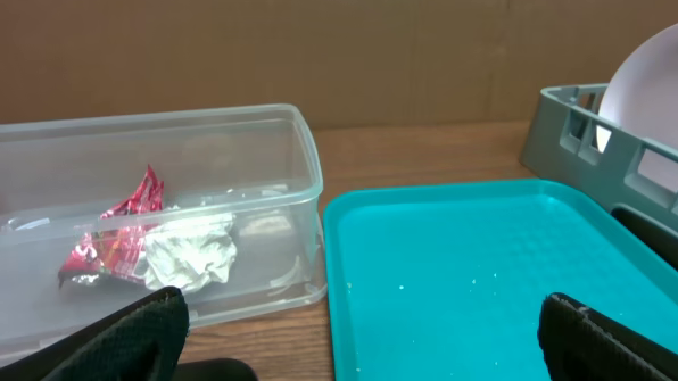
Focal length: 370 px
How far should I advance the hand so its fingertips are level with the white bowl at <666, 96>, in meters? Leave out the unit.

0.307

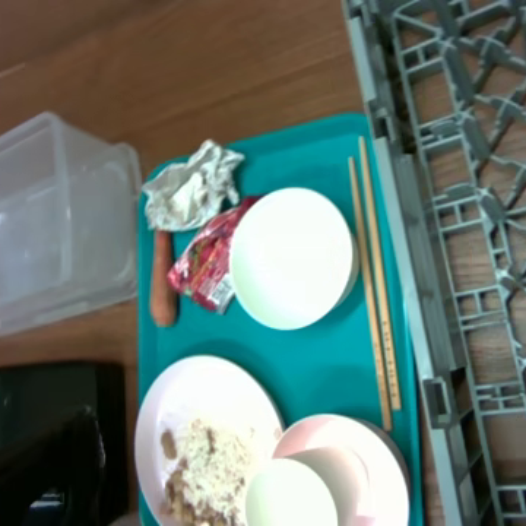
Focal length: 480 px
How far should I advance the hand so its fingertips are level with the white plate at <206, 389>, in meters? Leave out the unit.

0.303

